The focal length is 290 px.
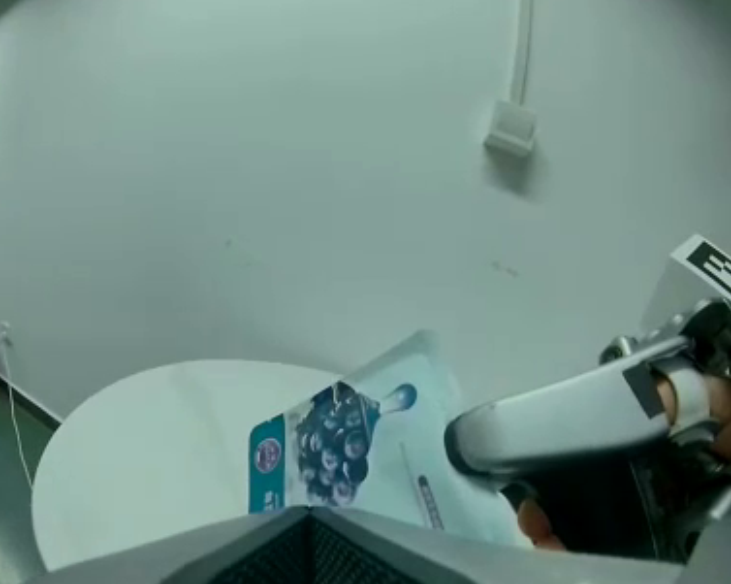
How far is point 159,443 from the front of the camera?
0.833 feet

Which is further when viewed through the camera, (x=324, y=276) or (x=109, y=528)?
(x=324, y=276)

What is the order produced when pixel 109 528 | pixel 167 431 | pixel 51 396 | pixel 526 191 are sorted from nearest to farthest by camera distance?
pixel 109 528
pixel 167 431
pixel 526 191
pixel 51 396

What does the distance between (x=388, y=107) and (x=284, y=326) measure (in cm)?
50.2

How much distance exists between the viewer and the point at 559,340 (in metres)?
0.59

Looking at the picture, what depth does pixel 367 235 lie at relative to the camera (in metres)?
0.60

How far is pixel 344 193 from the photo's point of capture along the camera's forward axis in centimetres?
59.3

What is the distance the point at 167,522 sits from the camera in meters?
0.17

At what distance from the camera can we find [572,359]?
588mm

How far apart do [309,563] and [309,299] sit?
559mm

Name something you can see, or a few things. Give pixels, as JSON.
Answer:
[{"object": "packet", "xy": [349, 447]}]

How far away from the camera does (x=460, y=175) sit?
574 millimetres

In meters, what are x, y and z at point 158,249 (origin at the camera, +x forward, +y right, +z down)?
(0.633, -0.509, -0.131)

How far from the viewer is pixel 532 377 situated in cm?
59.9

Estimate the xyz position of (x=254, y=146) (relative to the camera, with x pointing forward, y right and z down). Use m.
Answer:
(0.595, -0.222, -0.323)

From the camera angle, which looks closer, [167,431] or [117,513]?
[117,513]

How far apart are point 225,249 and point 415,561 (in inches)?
26.60

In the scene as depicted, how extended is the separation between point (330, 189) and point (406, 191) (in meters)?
0.15
